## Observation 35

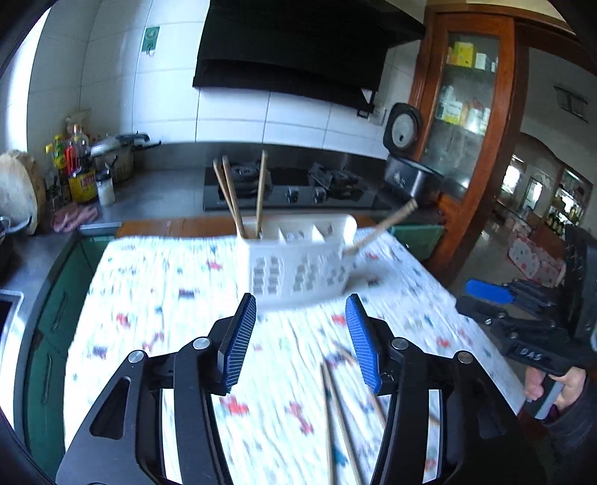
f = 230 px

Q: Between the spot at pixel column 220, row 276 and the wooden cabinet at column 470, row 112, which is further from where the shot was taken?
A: the wooden cabinet at column 470, row 112
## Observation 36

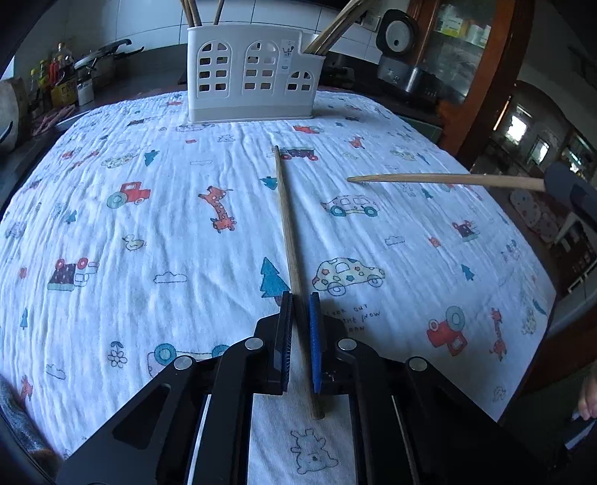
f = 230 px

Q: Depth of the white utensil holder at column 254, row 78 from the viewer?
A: approx. 246 millimetres
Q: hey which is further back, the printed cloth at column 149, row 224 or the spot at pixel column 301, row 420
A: the printed cloth at column 149, row 224
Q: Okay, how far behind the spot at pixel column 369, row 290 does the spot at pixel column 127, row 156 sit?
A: approx. 52 millimetres
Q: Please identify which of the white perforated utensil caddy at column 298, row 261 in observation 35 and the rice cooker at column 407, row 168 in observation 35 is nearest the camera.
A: the white perforated utensil caddy
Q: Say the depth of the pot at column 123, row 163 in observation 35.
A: approx. 685 millimetres
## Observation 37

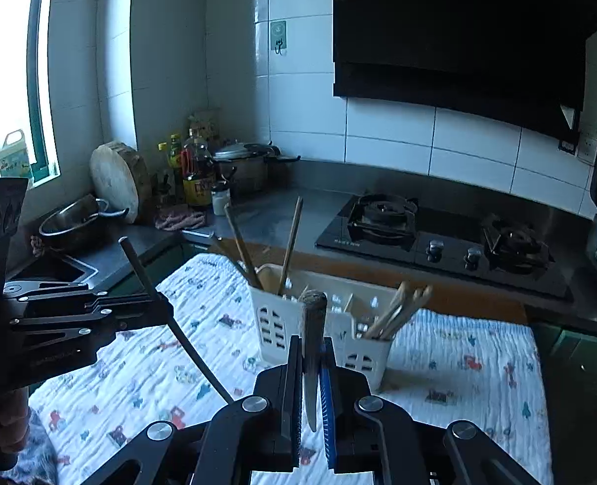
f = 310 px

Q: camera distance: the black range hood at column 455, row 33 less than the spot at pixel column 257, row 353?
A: no
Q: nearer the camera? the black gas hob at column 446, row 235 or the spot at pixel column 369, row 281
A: the spot at pixel column 369, row 281
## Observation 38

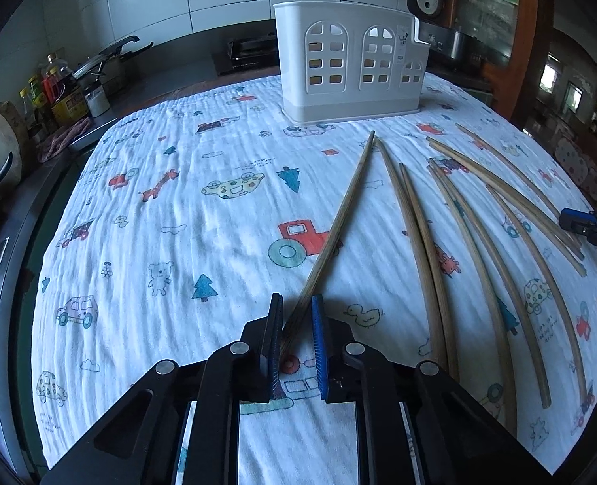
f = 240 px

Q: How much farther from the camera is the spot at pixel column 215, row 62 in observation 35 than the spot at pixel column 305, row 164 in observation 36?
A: 475 millimetres
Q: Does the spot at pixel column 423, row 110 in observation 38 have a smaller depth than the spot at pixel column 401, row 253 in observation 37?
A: yes
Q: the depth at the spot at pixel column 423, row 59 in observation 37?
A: approx. 794 millimetres
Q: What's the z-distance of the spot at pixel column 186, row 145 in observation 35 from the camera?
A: approx. 899 millimetres
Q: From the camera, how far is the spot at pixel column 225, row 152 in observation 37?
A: approx. 1101 millimetres
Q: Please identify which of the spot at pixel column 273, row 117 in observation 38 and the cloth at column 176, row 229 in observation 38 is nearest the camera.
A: the cloth at column 176, row 229 in observation 38
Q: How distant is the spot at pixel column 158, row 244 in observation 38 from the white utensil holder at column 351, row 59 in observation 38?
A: approx. 252 millimetres
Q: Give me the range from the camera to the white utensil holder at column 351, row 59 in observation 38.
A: approx. 199 millimetres
